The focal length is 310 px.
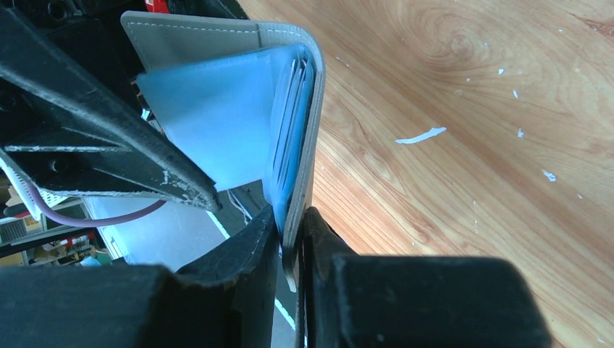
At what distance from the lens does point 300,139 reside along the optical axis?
4.30 inches

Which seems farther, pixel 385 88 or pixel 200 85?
pixel 385 88

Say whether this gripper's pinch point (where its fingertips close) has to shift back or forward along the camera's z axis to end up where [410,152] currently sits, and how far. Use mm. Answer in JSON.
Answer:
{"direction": "forward", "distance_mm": 59}

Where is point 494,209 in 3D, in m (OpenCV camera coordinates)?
(0.113, 0.022, 0.182)

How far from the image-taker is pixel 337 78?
0.761 feet

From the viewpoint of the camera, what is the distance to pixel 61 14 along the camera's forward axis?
0.426 ft

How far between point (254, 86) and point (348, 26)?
0.12m

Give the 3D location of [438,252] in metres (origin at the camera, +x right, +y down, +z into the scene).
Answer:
(0.092, 0.055, 0.211)

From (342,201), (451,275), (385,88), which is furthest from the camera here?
(342,201)

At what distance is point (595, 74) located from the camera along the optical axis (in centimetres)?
14.2

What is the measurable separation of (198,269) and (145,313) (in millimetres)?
42

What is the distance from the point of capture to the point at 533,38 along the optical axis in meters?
0.15

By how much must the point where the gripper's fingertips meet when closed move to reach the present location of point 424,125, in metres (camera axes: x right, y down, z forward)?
(0.083, -0.048, 0.048)

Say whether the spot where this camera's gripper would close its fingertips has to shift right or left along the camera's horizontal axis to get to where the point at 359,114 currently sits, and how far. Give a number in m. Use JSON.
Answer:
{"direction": "right", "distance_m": 0.047}

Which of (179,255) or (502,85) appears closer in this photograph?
(502,85)

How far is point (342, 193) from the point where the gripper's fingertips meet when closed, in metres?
0.11

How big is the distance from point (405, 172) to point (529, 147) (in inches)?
2.82

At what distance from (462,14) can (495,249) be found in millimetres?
137

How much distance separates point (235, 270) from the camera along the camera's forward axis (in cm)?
7.1

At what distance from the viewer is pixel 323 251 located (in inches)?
3.37

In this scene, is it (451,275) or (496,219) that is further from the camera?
(496,219)

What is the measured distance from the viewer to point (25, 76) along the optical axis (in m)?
0.09

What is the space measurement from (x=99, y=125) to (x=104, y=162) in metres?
0.03

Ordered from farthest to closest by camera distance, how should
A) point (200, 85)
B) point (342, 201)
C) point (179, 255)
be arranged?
point (179, 255)
point (342, 201)
point (200, 85)

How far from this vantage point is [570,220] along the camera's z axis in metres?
0.16

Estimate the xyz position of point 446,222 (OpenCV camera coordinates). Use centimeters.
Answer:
(9.3, 3.3, 20.3)

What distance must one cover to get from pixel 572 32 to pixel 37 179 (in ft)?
0.80
